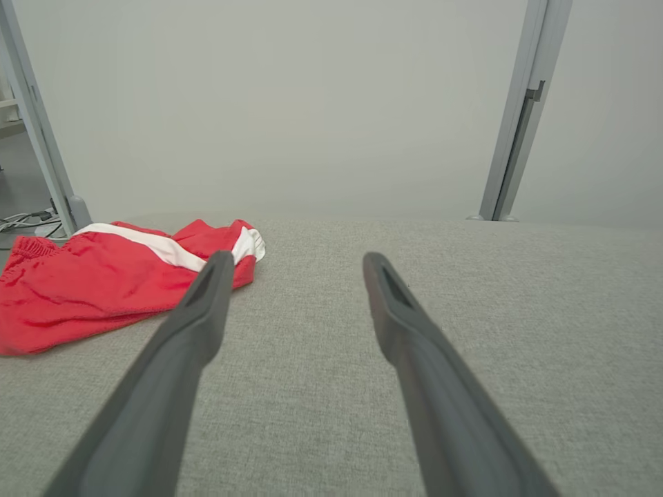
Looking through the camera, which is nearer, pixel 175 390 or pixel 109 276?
pixel 175 390

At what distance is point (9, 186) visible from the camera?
1.481m

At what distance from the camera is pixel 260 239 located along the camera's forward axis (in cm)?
35.4

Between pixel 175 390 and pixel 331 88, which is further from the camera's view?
pixel 331 88

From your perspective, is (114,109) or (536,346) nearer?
(536,346)

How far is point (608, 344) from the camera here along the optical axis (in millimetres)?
246

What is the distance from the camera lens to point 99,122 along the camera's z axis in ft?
2.317

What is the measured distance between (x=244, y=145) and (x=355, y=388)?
610 millimetres

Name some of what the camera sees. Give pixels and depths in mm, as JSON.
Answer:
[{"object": "metal frame leg", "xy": [32, 118], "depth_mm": 762}, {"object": "shorts", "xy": [88, 287], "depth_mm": 259}]

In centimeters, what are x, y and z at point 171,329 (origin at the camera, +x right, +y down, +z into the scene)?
(-3.6, 1.8, 7.3)

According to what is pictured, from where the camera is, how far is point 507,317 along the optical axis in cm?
26.9

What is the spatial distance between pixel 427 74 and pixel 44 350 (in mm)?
662

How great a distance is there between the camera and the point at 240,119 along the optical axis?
675 millimetres

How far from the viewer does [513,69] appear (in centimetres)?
58.8

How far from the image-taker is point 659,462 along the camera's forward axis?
0.590ft

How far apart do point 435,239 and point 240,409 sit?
269 mm

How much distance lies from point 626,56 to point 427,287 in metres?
0.604

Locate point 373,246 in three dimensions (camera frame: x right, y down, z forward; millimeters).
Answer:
(45, -2, 367)
